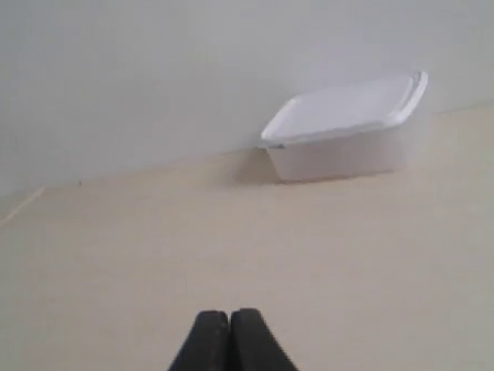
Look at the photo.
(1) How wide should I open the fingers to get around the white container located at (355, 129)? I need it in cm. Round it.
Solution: ~18 centimetres.
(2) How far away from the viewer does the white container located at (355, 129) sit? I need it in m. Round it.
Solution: ~0.59 metres.
